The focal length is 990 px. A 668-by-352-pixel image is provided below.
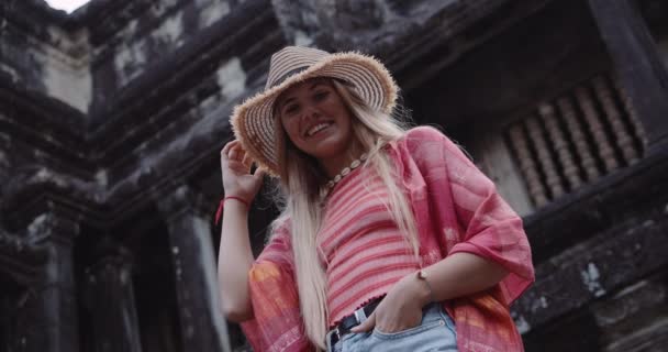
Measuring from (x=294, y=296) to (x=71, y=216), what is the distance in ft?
15.6

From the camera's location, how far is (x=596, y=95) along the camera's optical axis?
6.59 meters

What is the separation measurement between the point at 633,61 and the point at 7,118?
15.4 ft

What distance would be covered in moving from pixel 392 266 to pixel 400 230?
10 cm

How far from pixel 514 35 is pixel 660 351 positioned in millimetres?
2766

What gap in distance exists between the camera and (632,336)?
4.76 m

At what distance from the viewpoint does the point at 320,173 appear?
2.73 m

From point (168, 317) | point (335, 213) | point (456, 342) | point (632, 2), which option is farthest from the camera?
point (168, 317)

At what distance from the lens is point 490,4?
6254mm

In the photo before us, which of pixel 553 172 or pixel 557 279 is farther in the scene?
pixel 553 172

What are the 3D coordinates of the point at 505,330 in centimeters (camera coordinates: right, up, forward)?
(38, -34, 220)

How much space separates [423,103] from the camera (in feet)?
22.8

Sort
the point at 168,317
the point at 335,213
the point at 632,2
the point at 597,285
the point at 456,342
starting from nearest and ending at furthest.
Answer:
the point at 456,342 < the point at 335,213 < the point at 597,285 < the point at 632,2 < the point at 168,317

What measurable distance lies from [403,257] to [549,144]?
4573 millimetres

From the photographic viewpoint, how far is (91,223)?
713 centimetres

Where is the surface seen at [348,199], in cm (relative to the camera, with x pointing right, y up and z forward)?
(4, -6, 252)

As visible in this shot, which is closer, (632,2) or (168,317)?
(632,2)

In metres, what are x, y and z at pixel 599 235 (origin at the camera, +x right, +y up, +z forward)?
(1.36, -0.31, 5.07)

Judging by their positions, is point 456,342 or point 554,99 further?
point 554,99

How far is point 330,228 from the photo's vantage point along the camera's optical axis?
249 cm

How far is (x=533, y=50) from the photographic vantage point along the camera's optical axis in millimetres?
6801

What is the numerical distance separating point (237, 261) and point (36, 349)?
412 cm

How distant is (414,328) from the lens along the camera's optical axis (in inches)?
84.1
